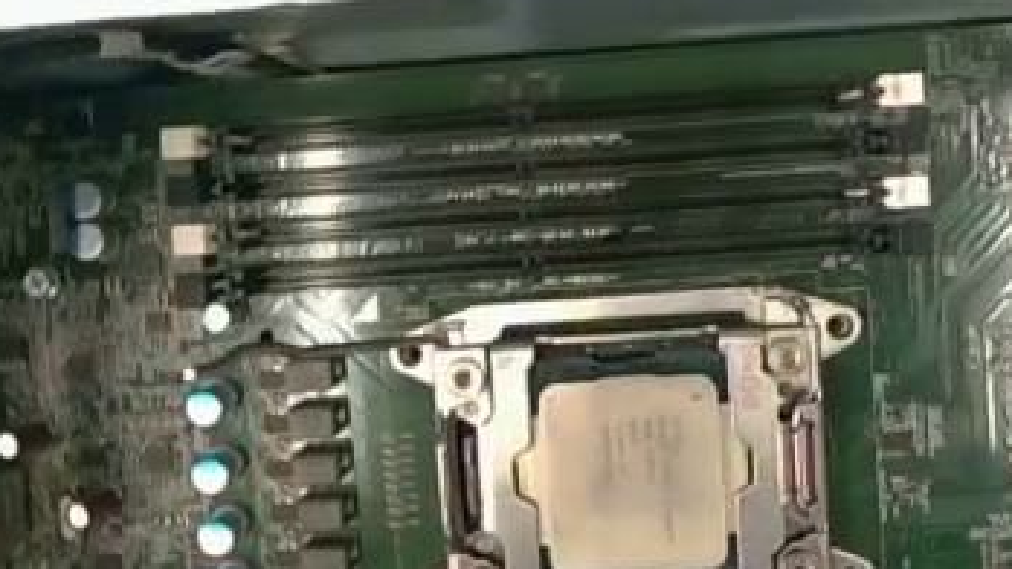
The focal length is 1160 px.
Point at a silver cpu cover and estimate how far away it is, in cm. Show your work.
Pixel: (633, 439)
Edges: (442, 475), (821, 455)
Span in the image = √((821 − 442)² + (475 − 455)²) = 380 px
Physical span ≈ 8.2 cm
Distance = focal length × physical span / span in the image = 1160 × 8.2 / 380 = 25.0 cm
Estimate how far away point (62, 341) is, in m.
0.26
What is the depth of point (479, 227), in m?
0.25
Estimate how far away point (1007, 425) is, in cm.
25.1
